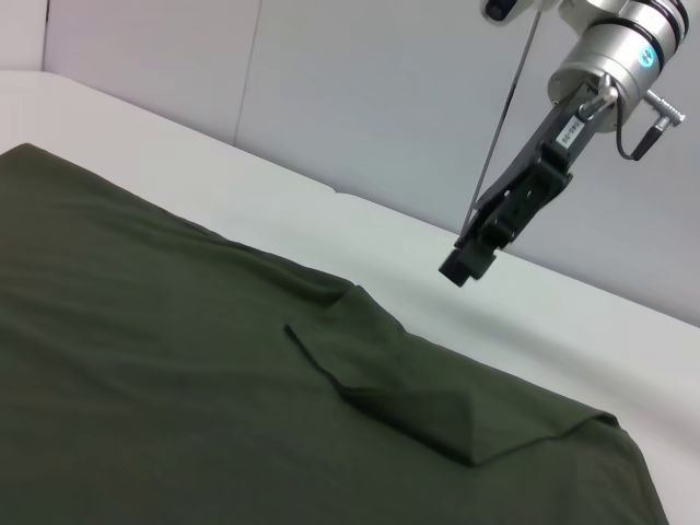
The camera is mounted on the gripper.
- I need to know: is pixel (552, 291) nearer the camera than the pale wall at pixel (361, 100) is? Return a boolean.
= true
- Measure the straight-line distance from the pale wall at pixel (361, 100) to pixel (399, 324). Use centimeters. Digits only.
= 46.8
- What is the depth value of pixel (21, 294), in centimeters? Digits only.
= 48.0
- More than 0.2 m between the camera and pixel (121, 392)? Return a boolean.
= true
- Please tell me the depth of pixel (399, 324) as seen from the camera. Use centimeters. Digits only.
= 56.7
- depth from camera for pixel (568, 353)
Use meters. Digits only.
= 0.639
